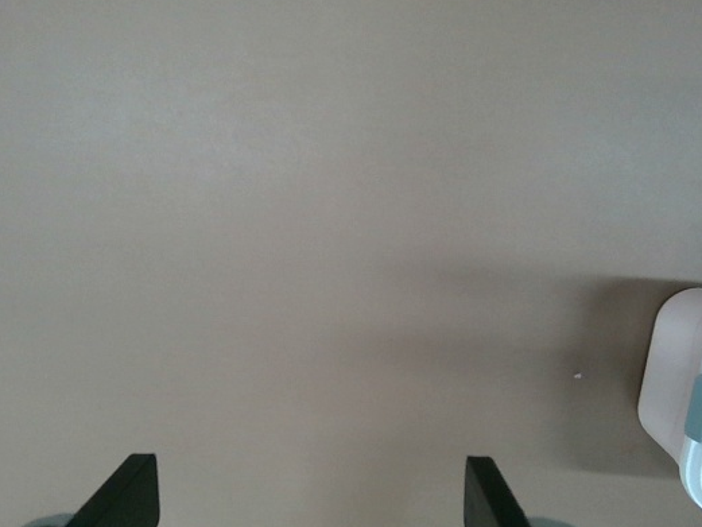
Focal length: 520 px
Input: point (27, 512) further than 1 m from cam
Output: no
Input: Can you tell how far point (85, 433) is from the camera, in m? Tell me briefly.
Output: Roughly 0.653 m from the viewpoint.
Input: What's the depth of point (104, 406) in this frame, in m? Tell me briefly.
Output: 0.649 m from the camera.
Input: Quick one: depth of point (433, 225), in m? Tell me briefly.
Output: Its depth is about 0.623 m.
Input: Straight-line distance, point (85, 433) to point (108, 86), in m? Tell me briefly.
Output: Roughly 0.428 m.
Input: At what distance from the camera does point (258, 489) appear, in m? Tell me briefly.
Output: Approximately 0.667 m.
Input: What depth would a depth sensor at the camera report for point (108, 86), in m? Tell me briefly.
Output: The depth is 0.598 m.
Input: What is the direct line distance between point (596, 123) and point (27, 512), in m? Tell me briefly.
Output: roughly 0.868 m
